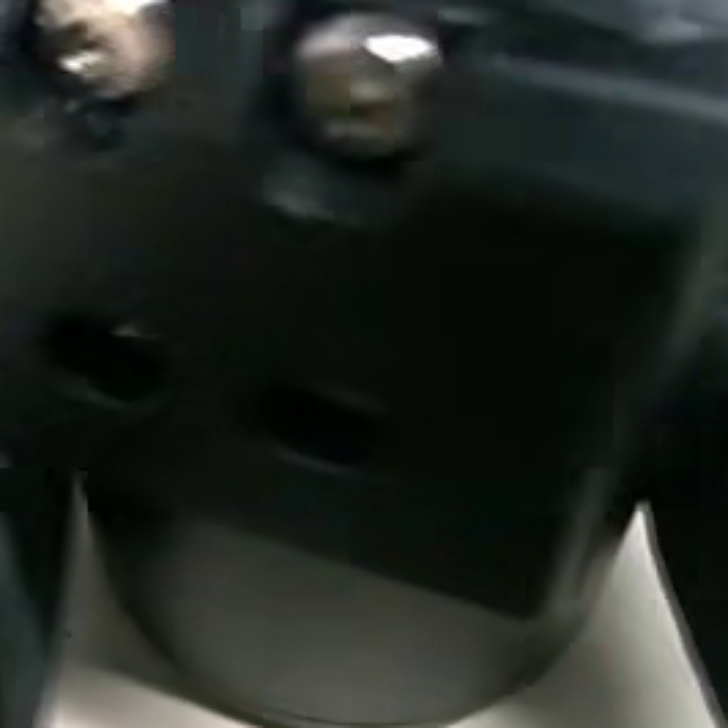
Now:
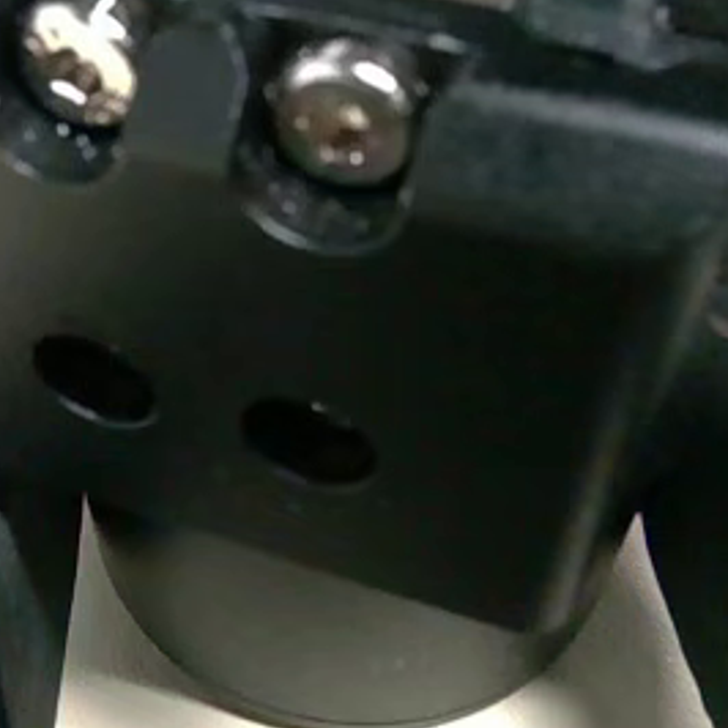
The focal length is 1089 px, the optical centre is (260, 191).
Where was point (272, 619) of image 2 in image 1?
on the gripper
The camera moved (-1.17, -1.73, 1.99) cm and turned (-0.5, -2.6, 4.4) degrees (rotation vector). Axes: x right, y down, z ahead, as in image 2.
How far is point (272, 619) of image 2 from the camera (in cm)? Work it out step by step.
In image 1: it moves with the camera, so can't triangulate
Depth by eye ≈ 7.0 cm
